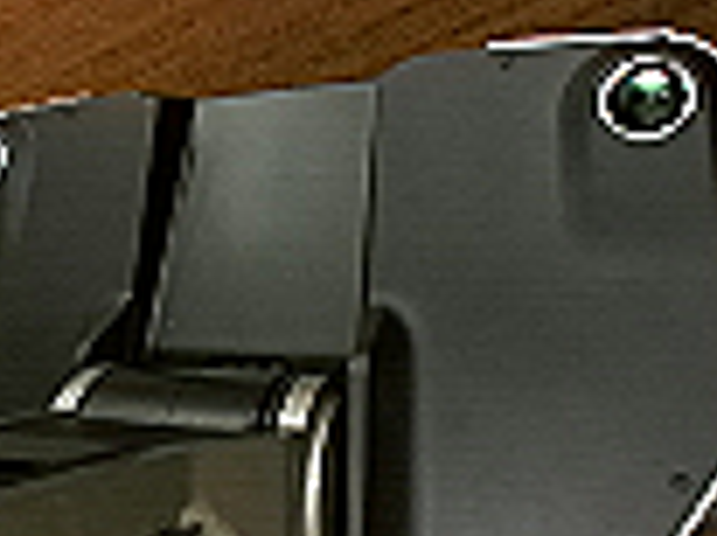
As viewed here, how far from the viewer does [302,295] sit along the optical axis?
47.4 cm

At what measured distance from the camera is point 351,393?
1.217ft

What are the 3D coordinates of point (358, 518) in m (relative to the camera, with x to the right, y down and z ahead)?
(0.000, 0.149, 0.372)

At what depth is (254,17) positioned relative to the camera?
2.544ft

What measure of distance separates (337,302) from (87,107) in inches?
11.25

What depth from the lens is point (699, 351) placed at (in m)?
0.38

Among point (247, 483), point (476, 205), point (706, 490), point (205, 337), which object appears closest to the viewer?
point (247, 483)

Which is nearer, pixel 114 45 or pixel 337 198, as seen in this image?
pixel 337 198

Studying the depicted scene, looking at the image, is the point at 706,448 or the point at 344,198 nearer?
the point at 706,448

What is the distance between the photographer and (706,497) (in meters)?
0.37

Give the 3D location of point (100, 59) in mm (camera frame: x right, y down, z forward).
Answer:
(-352, -286, 840)

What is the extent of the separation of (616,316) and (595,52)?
0.580 ft

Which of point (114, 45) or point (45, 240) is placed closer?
point (45, 240)

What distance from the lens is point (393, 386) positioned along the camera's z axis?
41.1 centimetres

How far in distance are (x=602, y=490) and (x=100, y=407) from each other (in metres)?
0.30

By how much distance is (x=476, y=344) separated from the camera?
408 millimetres

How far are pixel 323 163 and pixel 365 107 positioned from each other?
53 millimetres

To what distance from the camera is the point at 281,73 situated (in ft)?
2.49

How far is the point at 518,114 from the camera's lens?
436 millimetres

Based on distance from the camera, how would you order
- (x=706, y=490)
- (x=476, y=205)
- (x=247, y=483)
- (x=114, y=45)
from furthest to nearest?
(x=114, y=45) > (x=476, y=205) > (x=706, y=490) > (x=247, y=483)

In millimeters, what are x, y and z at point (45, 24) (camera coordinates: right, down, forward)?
(-443, -346, 864)

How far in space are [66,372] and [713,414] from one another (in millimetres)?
444

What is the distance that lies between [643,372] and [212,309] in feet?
0.99
